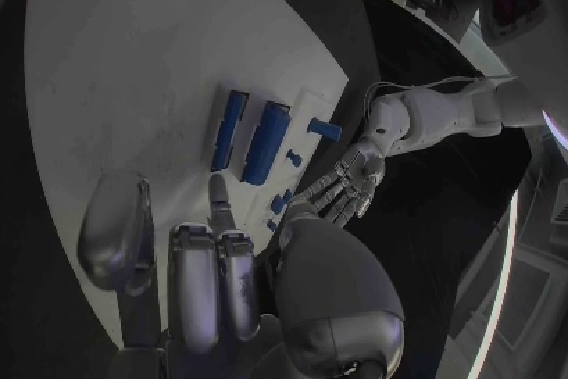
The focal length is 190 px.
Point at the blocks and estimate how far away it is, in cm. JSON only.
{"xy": [265, 142], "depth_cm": 17.9}
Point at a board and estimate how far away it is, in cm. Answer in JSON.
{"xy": [125, 59], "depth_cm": 7.5}
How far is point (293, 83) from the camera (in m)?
0.202
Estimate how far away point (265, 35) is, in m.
0.137
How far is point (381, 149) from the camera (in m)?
0.337
